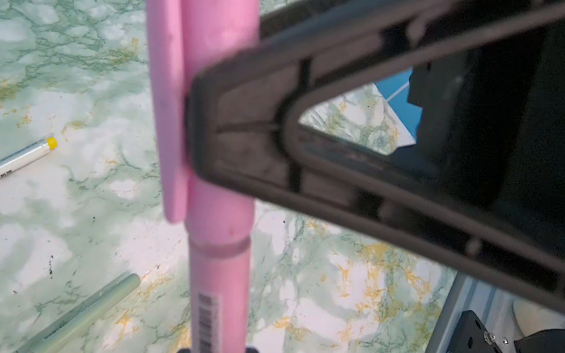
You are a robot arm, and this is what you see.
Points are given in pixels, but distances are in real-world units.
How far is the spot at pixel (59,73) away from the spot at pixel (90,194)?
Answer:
Around 10.7 cm.
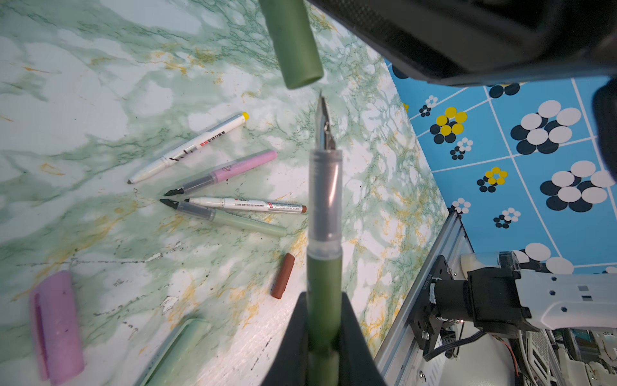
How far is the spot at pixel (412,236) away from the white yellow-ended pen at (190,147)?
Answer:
Around 41.4 cm.
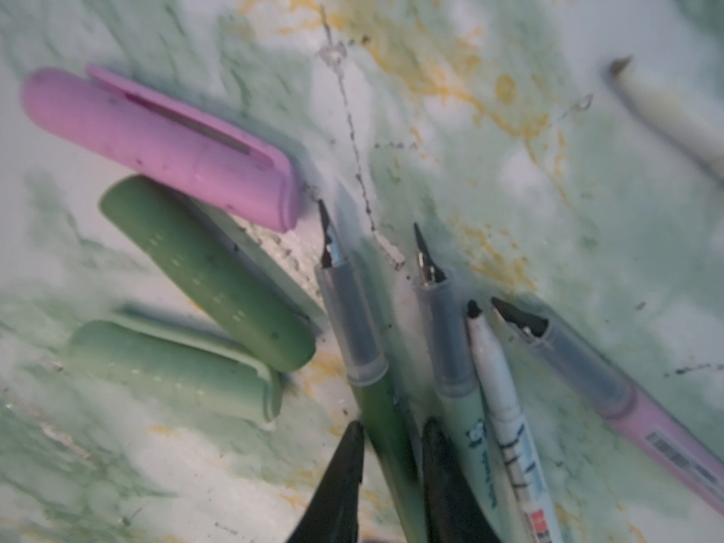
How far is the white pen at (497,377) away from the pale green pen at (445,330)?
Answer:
Around 2.1 cm.
